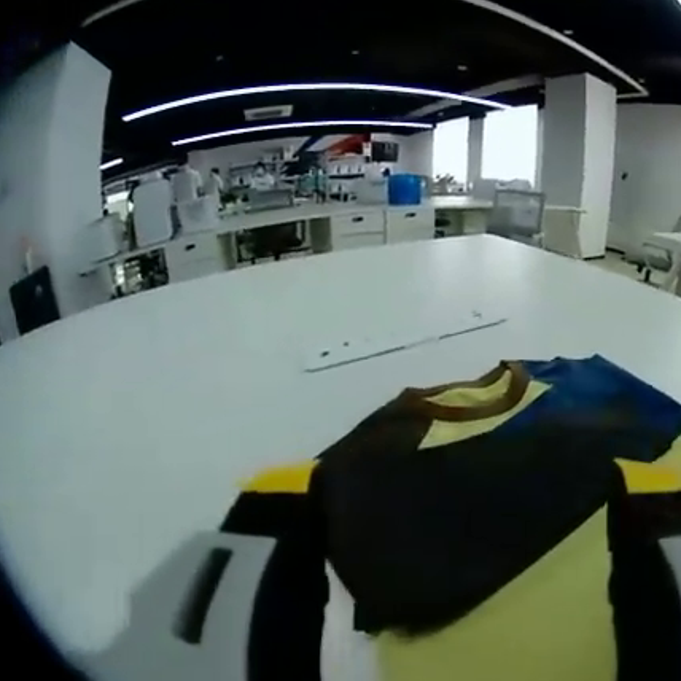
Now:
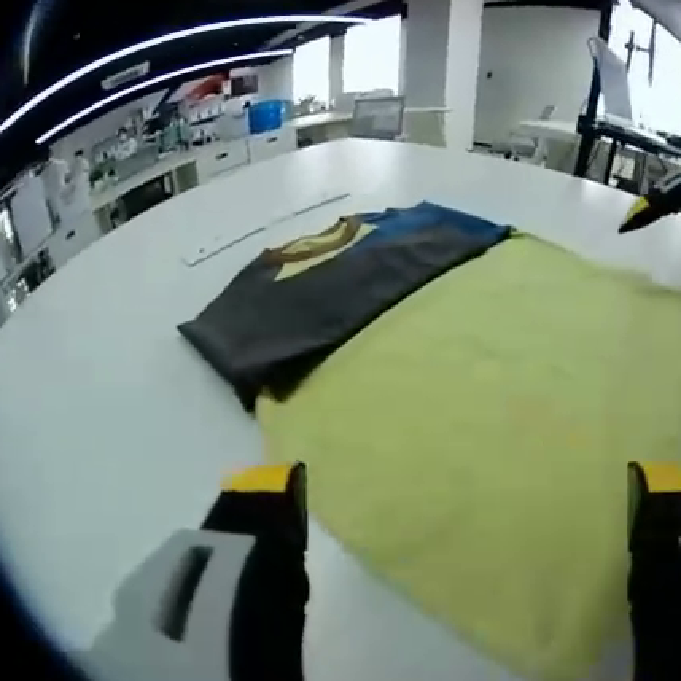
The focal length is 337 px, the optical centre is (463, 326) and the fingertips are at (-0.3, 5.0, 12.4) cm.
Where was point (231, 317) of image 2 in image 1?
[359, 491]
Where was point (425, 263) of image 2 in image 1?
[616, 461]
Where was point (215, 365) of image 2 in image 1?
[335, 563]
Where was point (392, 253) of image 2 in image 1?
[575, 438]
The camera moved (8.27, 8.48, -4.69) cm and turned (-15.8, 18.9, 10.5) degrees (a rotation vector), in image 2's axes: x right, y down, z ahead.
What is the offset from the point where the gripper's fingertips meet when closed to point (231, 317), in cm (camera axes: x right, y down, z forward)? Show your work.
Same point in image 1: (359, 491)
Lens distortion: too large to triangulate
Estimated depth ≈ 25.1 cm
Right of the camera ≈ -21.0 cm
Down from the camera ≈ -0.8 cm
From the fingertips = (right, down, depth) - fingertips = (-21.0, -0.8, 25.1) - (-0.3, 5.0, 12.4) = (-20.7, -5.8, 12.7) cm
Between the fingers? no
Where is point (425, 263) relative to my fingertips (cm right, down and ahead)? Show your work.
Same point in image 1: (616, 461)
Lens distortion: too large to triangulate
Estimated depth ≈ 32.7 cm
Right of the camera ≈ -3.8 cm
Down from the camera ≈ -6.3 cm
From the fingertips = (right, down, depth) - fingertips = (-3.8, -6.3, 32.7) - (-0.3, 5.0, 12.4) = (-3.5, -11.3, 20.3) cm
Between the fingers? no
